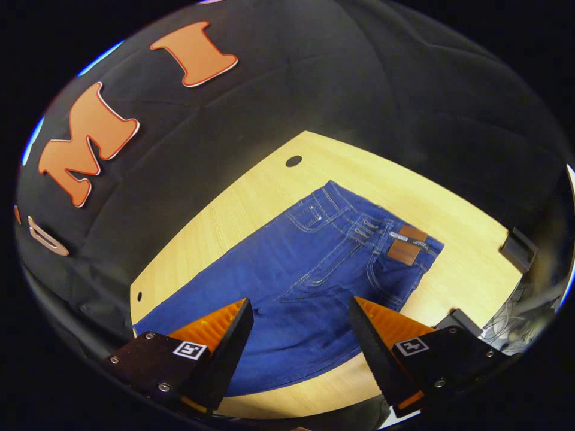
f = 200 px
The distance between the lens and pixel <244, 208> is 21 inches.
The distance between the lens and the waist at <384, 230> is 11 inches.
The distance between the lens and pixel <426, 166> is 26 inches.
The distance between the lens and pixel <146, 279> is 23 inches.
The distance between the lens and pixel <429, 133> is 20 inches.
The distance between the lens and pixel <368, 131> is 25 inches.
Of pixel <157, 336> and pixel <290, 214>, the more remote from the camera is pixel <290, 214>.
